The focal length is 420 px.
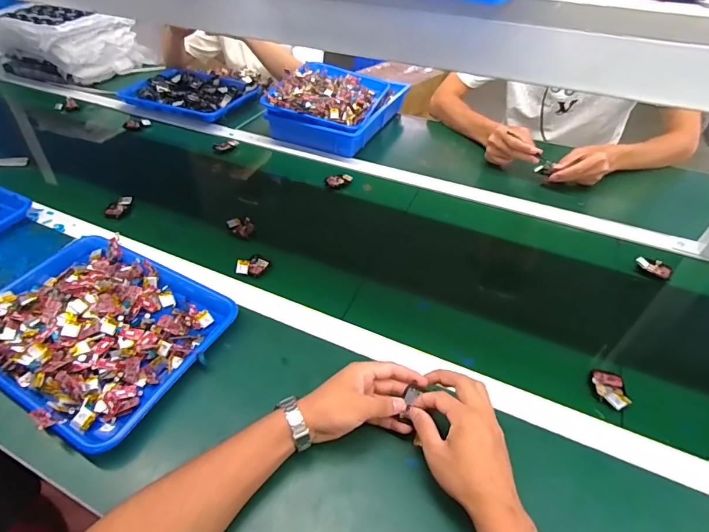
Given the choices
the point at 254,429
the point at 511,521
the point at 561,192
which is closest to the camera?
the point at 511,521

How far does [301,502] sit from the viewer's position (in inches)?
16.88

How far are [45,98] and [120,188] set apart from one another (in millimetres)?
374

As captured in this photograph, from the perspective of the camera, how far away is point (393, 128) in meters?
1.091

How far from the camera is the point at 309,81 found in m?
1.020

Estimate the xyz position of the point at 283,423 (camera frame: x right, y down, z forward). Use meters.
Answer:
(-0.074, 0.163, 0.429)

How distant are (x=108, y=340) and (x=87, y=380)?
0.198ft

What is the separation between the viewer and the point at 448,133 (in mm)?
1052

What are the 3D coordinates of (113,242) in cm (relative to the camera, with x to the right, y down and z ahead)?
(-37.5, -3.6, 62.9)

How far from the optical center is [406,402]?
1.541 ft

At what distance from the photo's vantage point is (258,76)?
115.9 cm

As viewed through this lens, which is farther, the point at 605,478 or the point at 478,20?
the point at 605,478

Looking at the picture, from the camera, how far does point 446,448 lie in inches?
16.04

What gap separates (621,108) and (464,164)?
38.8 centimetres

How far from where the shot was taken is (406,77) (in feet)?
8.097

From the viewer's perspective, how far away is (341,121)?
0.909 metres

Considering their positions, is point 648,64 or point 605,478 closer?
point 648,64

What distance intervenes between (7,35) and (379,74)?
179.3cm

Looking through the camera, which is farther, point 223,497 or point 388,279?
point 388,279

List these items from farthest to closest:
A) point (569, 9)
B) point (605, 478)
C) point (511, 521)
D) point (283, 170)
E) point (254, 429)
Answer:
point (283, 170) > point (605, 478) > point (254, 429) > point (511, 521) > point (569, 9)

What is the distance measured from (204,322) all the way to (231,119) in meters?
0.669

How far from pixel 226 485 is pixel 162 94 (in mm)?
997

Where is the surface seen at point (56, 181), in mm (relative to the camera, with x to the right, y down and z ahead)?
(-1000, -285, 1343)
